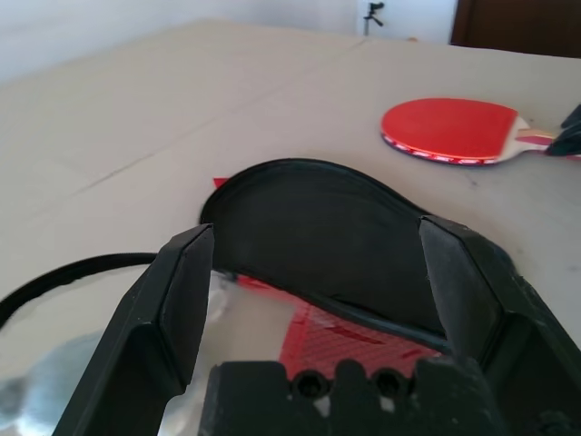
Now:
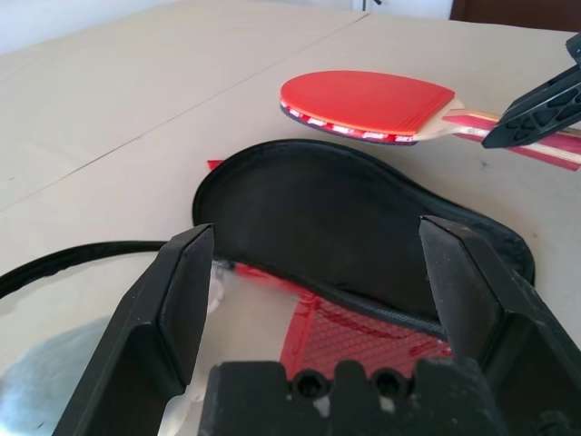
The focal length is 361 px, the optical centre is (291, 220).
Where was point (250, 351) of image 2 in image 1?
[249, 355]
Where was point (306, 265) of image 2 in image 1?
[303, 277]
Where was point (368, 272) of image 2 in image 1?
[361, 284]
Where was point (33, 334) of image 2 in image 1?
[51, 338]
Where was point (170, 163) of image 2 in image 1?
[178, 180]
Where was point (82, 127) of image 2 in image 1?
[96, 146]
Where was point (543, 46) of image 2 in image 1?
[535, 70]
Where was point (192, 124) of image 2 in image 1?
[199, 144]
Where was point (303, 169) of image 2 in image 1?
[303, 187]
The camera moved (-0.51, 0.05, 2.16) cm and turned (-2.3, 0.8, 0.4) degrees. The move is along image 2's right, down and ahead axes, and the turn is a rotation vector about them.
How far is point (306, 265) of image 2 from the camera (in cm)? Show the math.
Match in image 1: (303, 277)
Lens distortion: small
Corrected for the turn = (303, 277) rotated by (2.3, -0.8, -0.4) degrees = (298, 262)
Parallax in x = 298 - 306 = -8 px, too small to triangulate
Estimated depth: about 26.9 cm
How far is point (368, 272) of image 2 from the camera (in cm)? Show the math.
Match in image 1: (361, 284)
Lens distortion: small
Corrected for the turn = (361, 284) rotated by (2.3, -0.8, -0.4) degrees = (356, 269)
Parallax in x = 356 - 368 = -12 px
Pixels from centre = 356 - 291 = 65 px
Depth = (focal length * move right - pixels from centre * move ahead) / parallax = (361 * (-0.51) - 65 * 2.16) / (-12) = (-184.11 - 140.4) / (-12) = -324.51 / (-12) = 27.0 cm
